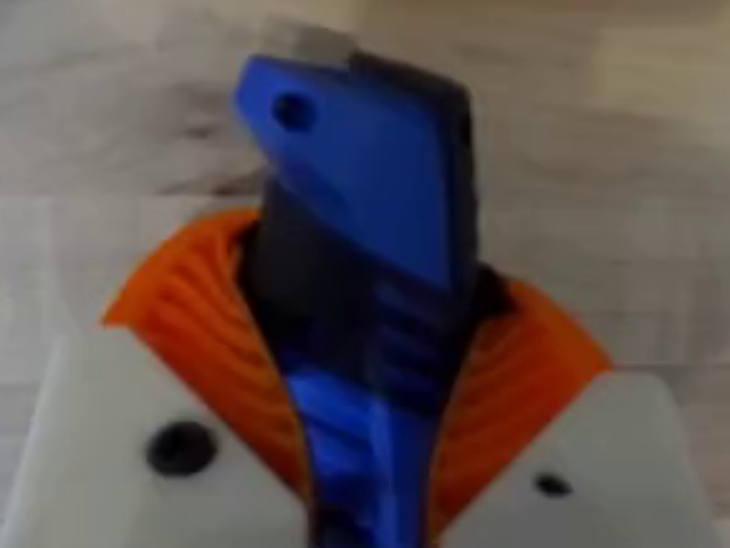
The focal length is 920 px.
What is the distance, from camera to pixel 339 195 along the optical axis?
174 mm

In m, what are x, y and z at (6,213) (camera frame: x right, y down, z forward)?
(-0.085, -0.014, 0.217)

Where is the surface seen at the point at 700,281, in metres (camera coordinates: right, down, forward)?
(0.089, 0.002, 0.247)

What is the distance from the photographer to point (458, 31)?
221mm

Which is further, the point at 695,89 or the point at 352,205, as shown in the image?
the point at 695,89

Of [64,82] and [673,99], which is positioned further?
[673,99]

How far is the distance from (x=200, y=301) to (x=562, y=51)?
4.44 inches

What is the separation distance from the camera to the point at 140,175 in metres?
0.219

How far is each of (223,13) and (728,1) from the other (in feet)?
0.410

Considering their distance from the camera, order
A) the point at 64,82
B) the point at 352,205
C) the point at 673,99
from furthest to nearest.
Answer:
the point at 673,99, the point at 64,82, the point at 352,205

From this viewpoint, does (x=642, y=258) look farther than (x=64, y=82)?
Yes

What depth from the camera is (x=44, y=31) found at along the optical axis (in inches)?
8.17

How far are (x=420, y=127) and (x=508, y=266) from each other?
0.251ft

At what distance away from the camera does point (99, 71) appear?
21.2 centimetres

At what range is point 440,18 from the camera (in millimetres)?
219

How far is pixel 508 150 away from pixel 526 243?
2.5cm

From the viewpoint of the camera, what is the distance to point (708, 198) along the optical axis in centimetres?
24.1

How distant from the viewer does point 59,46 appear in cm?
20.9

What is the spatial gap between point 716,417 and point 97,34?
0.190 metres

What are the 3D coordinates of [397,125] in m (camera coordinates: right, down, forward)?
(0.006, -0.028, 0.171)

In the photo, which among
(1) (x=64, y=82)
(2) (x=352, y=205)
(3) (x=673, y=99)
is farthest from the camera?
(3) (x=673, y=99)

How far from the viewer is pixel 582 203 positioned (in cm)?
23.6
